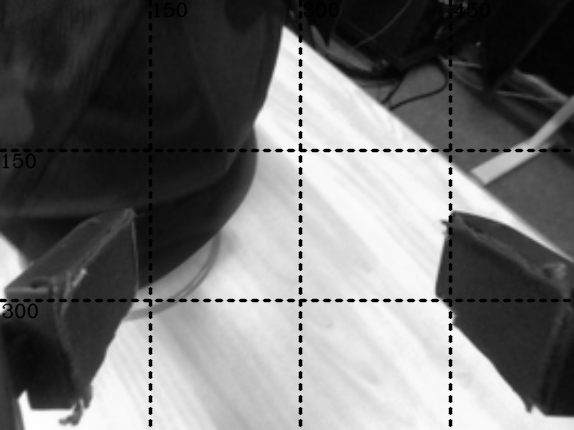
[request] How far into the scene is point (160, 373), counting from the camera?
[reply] 0.255 m, roughly.
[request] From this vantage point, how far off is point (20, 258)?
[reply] Depth: 0.275 m.
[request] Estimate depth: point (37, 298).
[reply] Approximately 0.058 m.
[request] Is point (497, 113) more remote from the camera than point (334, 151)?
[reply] Yes
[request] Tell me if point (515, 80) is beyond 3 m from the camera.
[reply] No
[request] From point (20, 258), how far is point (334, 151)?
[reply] My estimate is 0.311 m.
